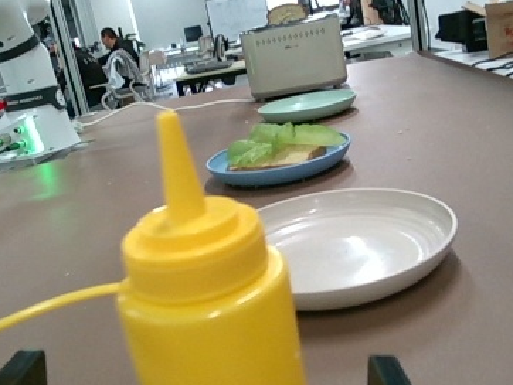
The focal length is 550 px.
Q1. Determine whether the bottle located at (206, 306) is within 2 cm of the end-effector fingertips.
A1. No.

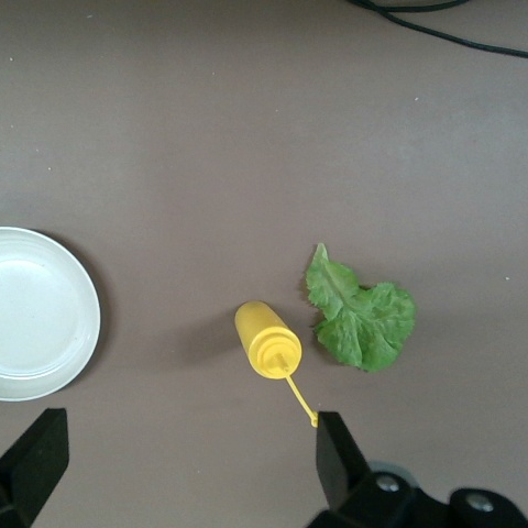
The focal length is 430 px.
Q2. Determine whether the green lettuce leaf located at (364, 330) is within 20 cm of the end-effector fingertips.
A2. No.

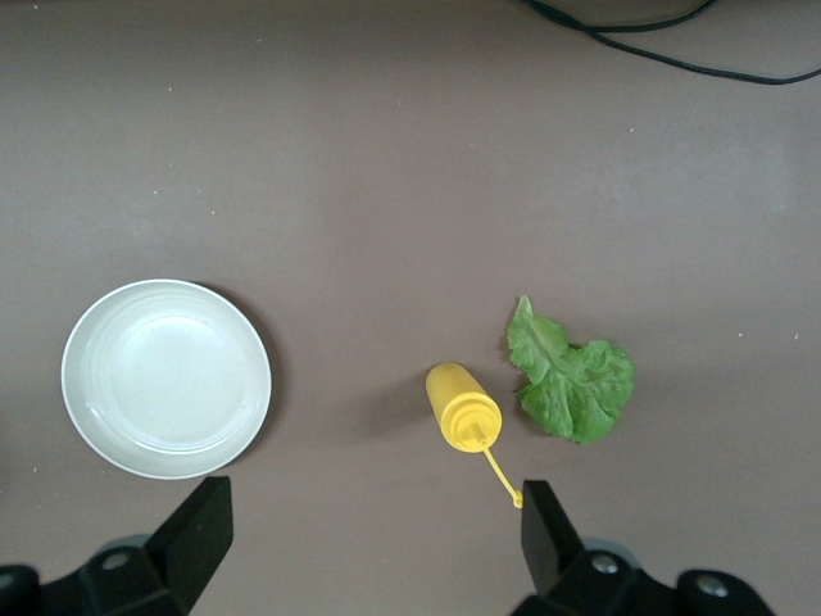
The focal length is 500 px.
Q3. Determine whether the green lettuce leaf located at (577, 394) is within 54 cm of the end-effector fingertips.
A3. Yes.

